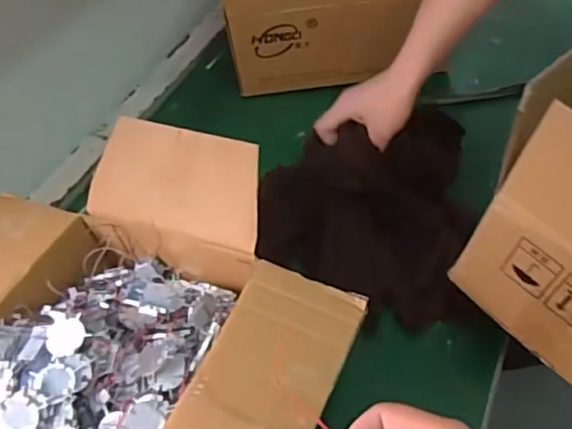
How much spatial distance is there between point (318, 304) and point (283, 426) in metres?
0.110

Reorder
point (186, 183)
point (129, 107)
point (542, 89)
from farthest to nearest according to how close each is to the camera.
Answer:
1. point (129, 107)
2. point (186, 183)
3. point (542, 89)

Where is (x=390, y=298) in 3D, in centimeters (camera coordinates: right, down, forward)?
(12.6, 10.0, 70.2)

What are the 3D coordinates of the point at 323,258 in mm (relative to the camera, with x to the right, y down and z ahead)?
(46, 52, 713)

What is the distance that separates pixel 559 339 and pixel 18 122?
0.789 metres

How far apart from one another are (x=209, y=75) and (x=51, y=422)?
0.670 m

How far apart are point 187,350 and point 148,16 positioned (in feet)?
2.276

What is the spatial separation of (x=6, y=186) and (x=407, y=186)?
0.592 m

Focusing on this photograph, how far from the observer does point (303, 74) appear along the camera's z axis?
0.958m

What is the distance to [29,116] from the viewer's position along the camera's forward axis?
924 mm

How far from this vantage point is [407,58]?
69.9 cm

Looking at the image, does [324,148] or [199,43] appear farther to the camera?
[199,43]

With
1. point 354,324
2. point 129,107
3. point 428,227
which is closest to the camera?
point 354,324

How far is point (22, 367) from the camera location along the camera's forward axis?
55.8 centimetres

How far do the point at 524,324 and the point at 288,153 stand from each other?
1.780 ft

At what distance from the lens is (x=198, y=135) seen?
604mm

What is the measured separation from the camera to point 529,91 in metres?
0.420

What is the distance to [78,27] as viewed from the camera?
0.964 m

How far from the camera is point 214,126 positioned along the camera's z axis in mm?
984

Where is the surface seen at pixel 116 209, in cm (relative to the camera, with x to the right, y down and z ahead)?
(-17.7, -0.6, 64.6)

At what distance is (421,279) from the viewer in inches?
27.48

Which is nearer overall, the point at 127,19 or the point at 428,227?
the point at 428,227

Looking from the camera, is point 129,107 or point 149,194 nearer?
point 149,194
